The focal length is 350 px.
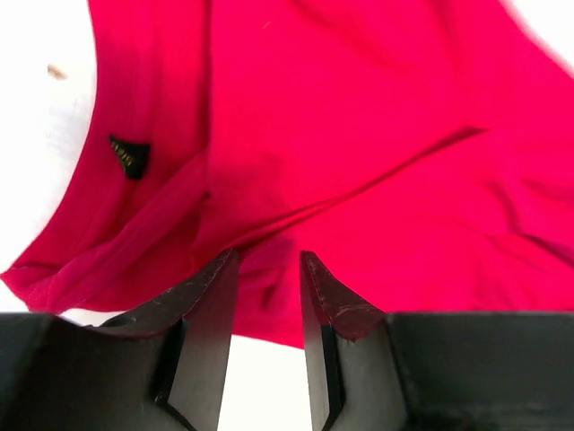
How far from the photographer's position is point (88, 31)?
12.9 centimetres

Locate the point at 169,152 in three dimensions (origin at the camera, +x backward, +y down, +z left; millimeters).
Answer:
(-152, -29, 48)

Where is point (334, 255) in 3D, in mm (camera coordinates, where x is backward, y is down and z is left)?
(-186, 19, -28)

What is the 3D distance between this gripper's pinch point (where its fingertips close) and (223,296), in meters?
0.034

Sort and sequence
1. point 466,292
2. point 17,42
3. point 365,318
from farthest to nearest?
point 466,292, point 17,42, point 365,318

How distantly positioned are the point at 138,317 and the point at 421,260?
16.5 cm

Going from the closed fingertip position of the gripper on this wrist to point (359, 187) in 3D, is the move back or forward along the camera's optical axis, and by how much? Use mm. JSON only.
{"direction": "forward", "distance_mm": 24}

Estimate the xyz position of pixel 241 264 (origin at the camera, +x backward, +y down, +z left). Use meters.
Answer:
(-0.174, 0.022, 0.019)

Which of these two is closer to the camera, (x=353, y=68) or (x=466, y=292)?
(x=353, y=68)

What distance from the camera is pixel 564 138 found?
0.587 feet

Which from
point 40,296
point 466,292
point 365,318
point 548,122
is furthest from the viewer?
point 466,292

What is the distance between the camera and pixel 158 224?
157 millimetres

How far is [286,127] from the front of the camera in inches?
6.09

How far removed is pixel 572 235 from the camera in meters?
0.197

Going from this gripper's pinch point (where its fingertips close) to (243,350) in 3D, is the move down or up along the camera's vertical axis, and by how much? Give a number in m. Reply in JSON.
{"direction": "down", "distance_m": 0.062}

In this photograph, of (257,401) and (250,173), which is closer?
(250,173)

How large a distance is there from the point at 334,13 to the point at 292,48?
0.021m

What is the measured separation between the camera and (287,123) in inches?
6.07

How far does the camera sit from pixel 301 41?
0.142 metres

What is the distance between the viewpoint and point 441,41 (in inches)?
6.10

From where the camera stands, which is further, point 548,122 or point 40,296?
point 548,122

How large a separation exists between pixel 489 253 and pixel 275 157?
0.464 feet

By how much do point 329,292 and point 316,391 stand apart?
0.081 ft

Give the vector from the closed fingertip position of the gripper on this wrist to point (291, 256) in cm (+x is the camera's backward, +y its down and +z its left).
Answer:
(-3.1, 0.2, -1.1)

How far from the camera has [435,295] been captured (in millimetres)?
211

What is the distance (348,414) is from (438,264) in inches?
6.44

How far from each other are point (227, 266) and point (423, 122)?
0.379 ft
